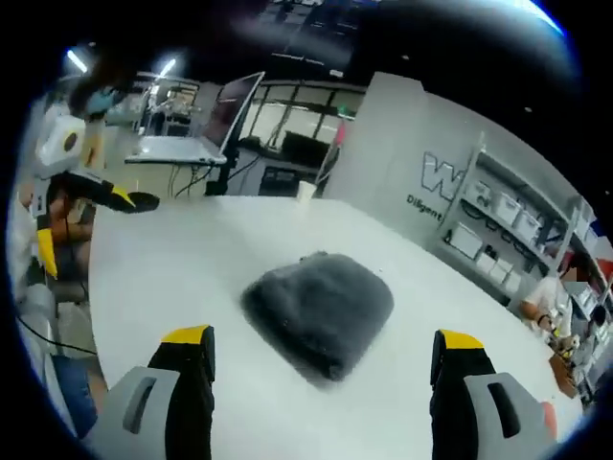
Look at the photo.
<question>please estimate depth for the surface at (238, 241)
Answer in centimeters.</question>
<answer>39.6 centimeters</answer>
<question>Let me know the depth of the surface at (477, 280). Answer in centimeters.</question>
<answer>195.7 centimeters</answer>
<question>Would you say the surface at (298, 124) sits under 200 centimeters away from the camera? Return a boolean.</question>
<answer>false</answer>
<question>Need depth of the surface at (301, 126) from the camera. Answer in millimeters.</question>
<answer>3572 millimeters</answer>
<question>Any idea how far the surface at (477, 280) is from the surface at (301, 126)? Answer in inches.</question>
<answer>156.1 inches</answer>
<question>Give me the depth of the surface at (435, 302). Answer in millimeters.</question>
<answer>487 millimeters</answer>
